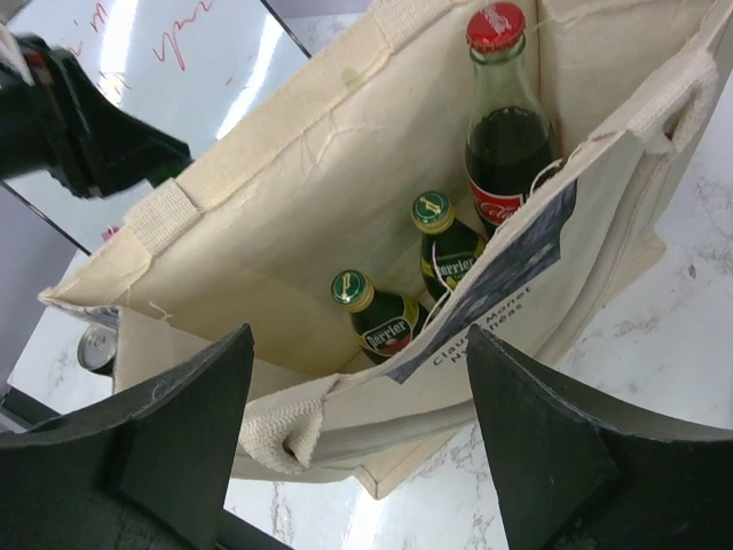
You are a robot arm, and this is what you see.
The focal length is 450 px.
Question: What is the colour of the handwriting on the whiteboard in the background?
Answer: Red

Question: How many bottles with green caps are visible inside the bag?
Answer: There are two bottles with green caps inside the bag.

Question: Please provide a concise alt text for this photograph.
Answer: An open canvas tote bag holding several glass bottles lies on a marbled white surface, with dark gripper fingers in the foreground.

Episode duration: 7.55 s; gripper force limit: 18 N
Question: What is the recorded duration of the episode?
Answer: 7.55 s

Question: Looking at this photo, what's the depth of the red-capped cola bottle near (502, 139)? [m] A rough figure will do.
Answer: Maybe 0.27 meters.

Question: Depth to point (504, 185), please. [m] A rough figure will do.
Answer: Its depth is about 0.30 meters.

